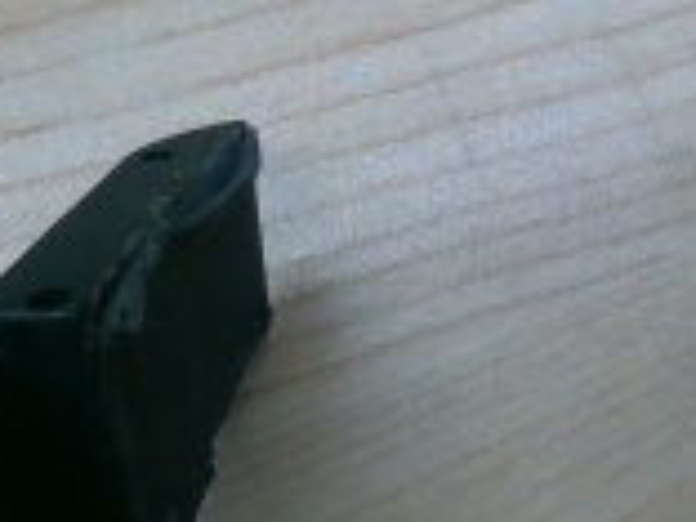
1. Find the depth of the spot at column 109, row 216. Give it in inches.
3.1 in
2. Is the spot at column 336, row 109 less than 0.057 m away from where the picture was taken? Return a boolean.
false
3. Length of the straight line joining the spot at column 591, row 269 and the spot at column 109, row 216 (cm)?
5.3 cm
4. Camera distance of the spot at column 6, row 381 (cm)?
6.9 cm
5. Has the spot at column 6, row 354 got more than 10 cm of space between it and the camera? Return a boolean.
false
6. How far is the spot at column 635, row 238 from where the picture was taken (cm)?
10.6 cm
